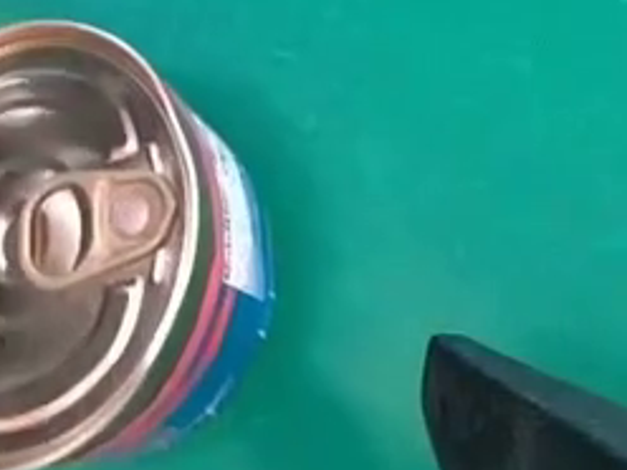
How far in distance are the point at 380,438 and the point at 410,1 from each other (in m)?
0.088

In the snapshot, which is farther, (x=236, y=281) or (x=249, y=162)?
(x=249, y=162)

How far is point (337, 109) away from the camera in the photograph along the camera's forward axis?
0.582 feet

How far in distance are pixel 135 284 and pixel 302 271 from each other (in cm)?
4.3

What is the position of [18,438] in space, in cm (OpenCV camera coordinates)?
(-5.0, 3.5, 13.5)

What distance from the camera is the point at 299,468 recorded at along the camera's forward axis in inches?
6.38

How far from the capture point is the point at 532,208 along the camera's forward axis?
0.525 ft

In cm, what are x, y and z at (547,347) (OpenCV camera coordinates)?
(3.9, 1.9, 15.3)

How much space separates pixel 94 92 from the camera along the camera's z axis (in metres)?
0.147

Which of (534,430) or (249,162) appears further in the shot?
(249,162)

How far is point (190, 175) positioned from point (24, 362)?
4.5 centimetres

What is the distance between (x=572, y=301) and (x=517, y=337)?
0.42 inches

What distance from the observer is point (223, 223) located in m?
0.147

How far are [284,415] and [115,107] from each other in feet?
0.226

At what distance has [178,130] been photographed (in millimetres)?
139

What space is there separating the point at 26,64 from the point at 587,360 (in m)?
0.113

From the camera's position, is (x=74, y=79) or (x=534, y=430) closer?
(x=534, y=430)

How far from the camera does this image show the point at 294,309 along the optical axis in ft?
0.557

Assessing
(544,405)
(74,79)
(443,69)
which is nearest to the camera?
(544,405)

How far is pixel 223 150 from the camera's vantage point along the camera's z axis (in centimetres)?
16.2

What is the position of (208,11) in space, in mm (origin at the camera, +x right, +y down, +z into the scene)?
(-25, -53, 195)

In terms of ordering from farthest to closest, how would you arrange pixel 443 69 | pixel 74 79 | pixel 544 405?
pixel 443 69 → pixel 74 79 → pixel 544 405

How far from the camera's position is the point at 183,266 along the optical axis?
13.6cm
